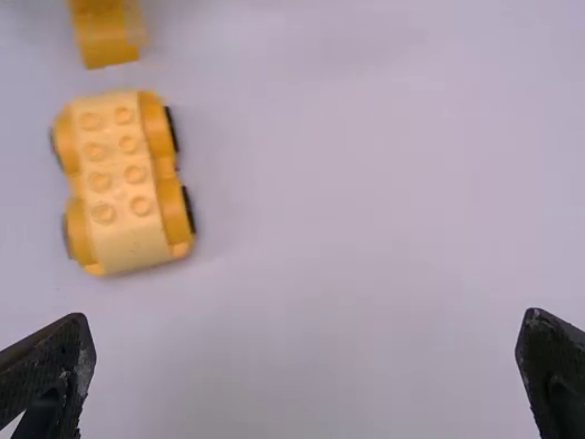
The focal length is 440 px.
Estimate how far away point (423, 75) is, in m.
0.303
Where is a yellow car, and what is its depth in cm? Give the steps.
Position in the image: (127, 216)
Opposite edges: (102, 94), (137, 268)
Span in pixels = √((137 − 102)² + (268 − 94)²) = 177 px
Actual span ≈ 8.9 cm
Distance from the camera = focal length × actual span ÷ span in pixels = 440 × 8.9 ÷ 177 = 22.1 cm
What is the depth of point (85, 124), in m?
0.210
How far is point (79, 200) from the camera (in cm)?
21.2
